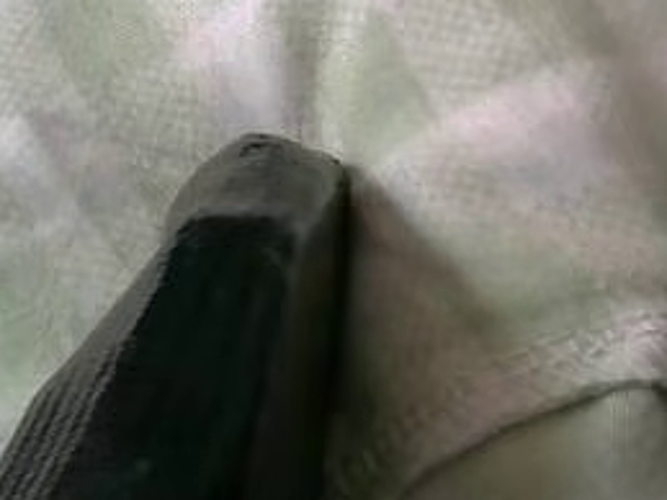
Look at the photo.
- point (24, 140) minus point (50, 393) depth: 3.4 centimetres
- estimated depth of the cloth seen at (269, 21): 10.6 centimetres
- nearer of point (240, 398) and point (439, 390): point (240, 398)
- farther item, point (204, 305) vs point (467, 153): point (467, 153)
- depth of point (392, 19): 10.3 centimetres
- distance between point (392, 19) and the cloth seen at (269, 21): 1.3 centimetres
